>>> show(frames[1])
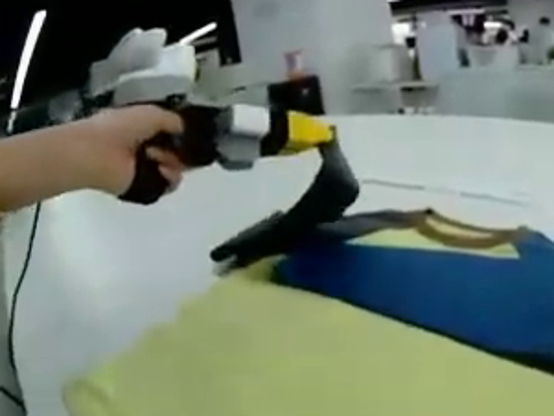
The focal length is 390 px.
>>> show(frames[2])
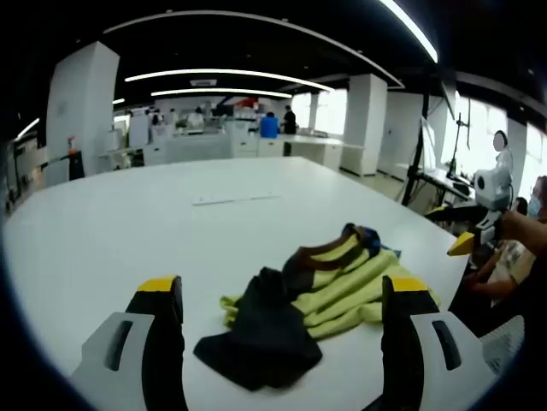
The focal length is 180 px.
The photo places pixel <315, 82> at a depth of 4575mm.
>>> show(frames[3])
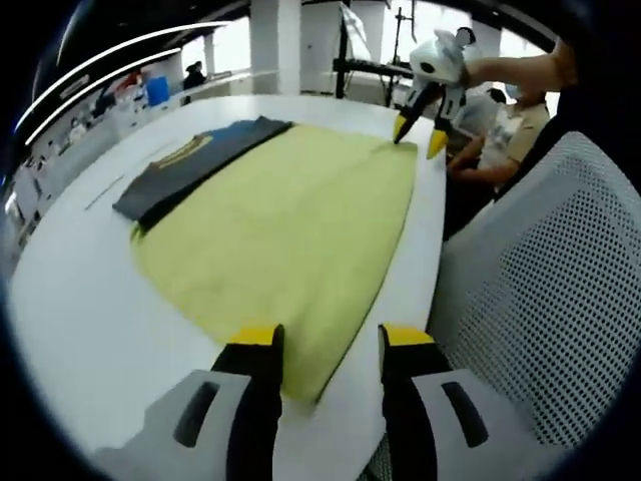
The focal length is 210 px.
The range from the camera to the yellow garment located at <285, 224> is 188mm.
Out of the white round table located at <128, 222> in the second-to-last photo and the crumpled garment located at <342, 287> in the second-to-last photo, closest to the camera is the crumpled garment.
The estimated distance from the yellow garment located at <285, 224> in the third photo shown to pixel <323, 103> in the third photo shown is 503mm.
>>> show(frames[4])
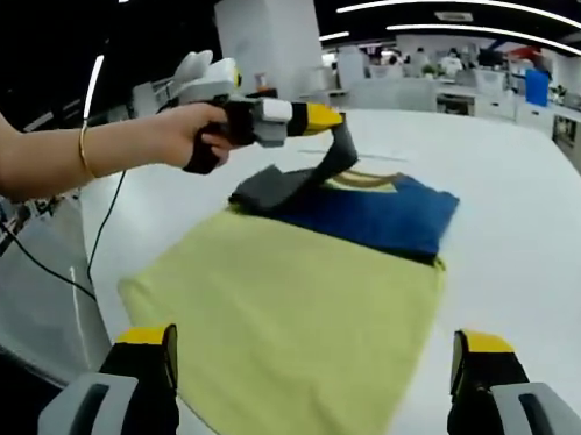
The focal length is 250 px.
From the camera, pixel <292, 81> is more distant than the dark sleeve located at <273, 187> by 2341mm.
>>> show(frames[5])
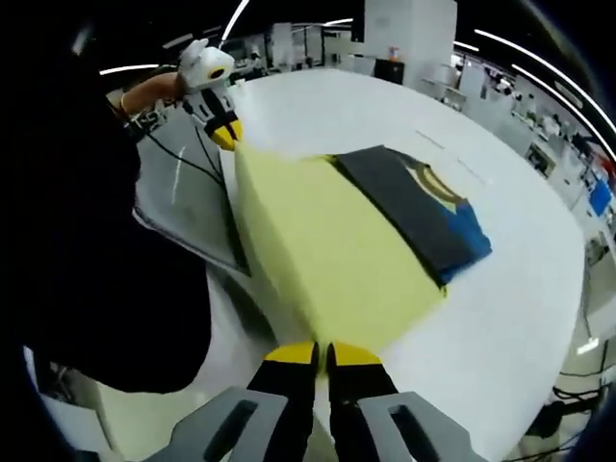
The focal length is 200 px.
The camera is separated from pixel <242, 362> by 218mm.
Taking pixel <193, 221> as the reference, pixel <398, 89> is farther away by 672mm.
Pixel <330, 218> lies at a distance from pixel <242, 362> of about 225mm.
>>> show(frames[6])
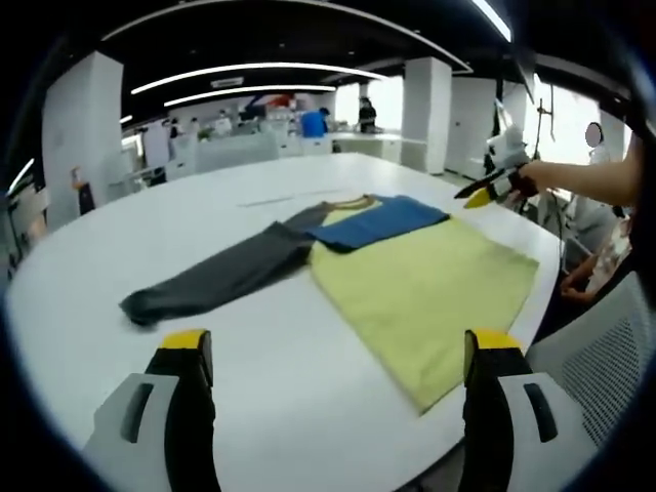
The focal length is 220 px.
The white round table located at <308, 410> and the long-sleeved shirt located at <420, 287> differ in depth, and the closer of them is the white round table.
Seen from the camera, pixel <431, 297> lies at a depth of 252mm.
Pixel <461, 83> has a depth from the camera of 3434mm.
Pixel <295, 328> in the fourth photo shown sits 202mm from the camera.
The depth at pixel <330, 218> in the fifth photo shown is 275mm.
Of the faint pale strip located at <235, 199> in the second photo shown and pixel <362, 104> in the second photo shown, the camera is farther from pixel <362, 104> in the second photo shown.
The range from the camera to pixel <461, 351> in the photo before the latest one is 191mm.
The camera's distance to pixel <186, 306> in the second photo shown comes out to 210mm.
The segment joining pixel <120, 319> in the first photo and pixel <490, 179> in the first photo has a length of 538mm.
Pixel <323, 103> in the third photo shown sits 530mm from the camera.
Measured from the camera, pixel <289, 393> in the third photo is 97mm away.
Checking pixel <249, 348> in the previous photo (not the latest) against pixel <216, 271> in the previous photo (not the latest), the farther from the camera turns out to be pixel <216, 271> in the previous photo (not the latest).
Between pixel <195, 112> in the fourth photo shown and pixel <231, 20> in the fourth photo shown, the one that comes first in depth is pixel <195, 112> in the fourth photo shown.
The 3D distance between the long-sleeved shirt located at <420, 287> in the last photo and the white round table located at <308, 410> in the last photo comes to 204mm.
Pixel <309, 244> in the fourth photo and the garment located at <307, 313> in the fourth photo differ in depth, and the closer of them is the garment located at <307, 313> in the fourth photo.
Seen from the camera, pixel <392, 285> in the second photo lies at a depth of 80mm.
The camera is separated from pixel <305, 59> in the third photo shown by 3606mm.
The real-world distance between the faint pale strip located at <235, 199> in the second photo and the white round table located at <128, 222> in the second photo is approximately 343mm.
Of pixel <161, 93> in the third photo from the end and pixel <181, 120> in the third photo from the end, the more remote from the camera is pixel <161, 93> in the third photo from the end.
